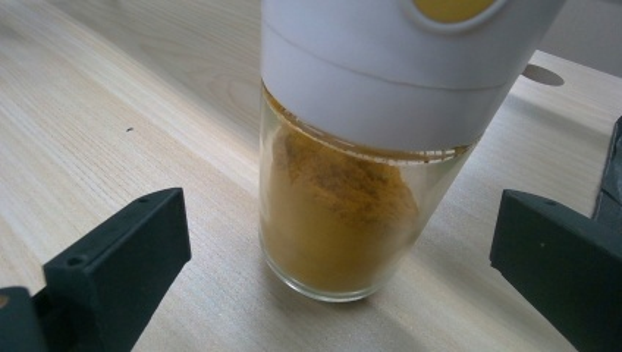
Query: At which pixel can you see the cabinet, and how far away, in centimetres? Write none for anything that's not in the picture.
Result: none
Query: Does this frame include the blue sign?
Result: No
